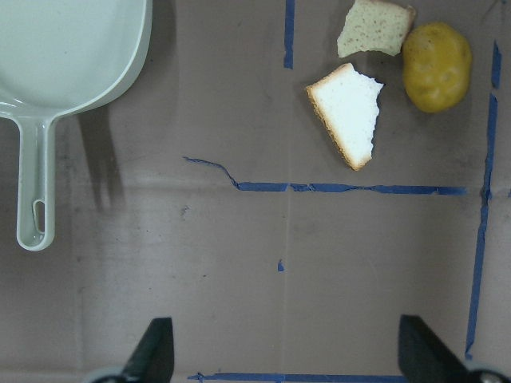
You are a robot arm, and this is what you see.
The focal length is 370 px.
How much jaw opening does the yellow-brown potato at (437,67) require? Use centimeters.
About 6.7 cm, judging by the image.

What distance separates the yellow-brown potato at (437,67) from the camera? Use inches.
Looks like 14.8 in.

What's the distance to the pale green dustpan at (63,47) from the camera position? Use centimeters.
The camera is 41.2 cm from the pale green dustpan at (63,47).

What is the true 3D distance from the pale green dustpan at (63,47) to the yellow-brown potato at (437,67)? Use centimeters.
It comes to 40.1 cm.

